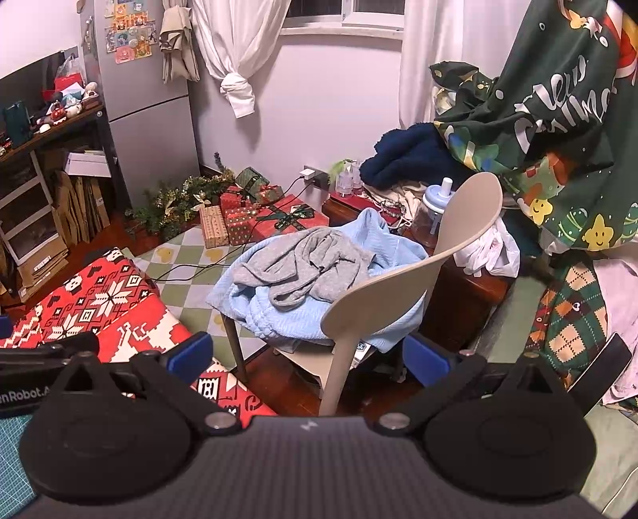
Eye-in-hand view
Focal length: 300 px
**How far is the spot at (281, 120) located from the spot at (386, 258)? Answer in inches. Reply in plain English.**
The direct distance between the spot at (281, 120) and the spot at (386, 258) works out to 38.3 inches.

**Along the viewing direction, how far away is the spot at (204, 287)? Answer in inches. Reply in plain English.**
The distance between the lens and the spot at (204, 287) is 48.2 inches.

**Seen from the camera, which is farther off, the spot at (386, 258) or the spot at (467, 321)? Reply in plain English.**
Comparing how far the spot at (386, 258) and the spot at (467, 321) are from the camera, the farther is the spot at (467, 321).

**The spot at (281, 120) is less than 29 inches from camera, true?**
no

